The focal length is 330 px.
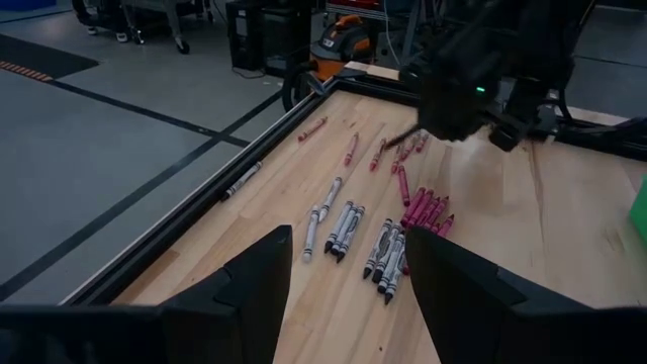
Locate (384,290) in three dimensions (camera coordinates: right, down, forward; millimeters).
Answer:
(59, 105, 325)

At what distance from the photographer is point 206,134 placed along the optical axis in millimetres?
2111

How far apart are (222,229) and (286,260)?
0.31 m

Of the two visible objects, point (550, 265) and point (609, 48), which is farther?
point (609, 48)

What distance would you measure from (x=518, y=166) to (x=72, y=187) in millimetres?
1973

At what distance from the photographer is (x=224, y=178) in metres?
0.43

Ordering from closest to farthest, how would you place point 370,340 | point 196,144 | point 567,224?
point 370,340
point 567,224
point 196,144

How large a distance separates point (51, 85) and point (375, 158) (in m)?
3.12

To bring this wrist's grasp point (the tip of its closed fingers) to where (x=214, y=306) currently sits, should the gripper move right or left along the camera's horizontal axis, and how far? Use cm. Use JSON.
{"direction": "left", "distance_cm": 2.9}

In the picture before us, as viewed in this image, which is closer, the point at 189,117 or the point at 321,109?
the point at 321,109

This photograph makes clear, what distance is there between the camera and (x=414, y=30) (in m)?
3.05

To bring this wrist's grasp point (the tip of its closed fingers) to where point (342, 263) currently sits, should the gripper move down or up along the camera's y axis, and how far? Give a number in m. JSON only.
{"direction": "down", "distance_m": 0.065}

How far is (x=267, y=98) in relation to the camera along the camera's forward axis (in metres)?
2.57

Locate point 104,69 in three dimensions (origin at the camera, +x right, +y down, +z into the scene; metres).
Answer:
(-1.946, -1.021, 2.854)

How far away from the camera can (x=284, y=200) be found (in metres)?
0.42

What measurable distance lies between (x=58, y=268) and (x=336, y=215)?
1.42 m

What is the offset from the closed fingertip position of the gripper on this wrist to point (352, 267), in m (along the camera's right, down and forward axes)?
(0.018, 0.069, 0.241)

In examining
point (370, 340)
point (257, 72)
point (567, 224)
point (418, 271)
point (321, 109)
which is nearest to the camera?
point (418, 271)

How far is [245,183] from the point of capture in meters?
0.45

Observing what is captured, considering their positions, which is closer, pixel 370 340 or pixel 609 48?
pixel 370 340

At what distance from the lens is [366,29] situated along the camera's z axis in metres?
2.25

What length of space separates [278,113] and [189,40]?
1971 mm

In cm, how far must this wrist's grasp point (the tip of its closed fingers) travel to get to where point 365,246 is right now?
27.2

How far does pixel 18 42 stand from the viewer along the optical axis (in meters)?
3.22

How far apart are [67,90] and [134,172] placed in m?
1.37

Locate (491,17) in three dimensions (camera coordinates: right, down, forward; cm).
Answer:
(15.1, -15.2, 29.4)

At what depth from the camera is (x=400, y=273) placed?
0.34m
